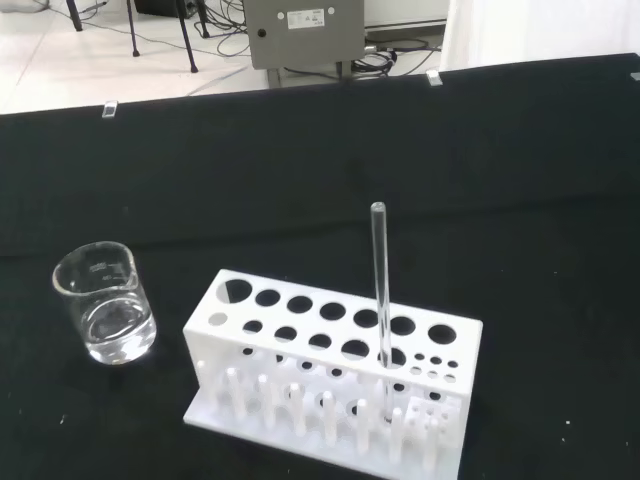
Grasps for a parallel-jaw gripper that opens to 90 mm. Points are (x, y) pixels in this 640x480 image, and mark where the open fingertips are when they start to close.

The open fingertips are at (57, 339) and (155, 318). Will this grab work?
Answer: No

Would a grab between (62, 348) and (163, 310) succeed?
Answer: No

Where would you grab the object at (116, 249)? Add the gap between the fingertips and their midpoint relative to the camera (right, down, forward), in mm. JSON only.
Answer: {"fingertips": [[51, 310], [150, 271]], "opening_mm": 89, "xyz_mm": [-198, 44, 553]}

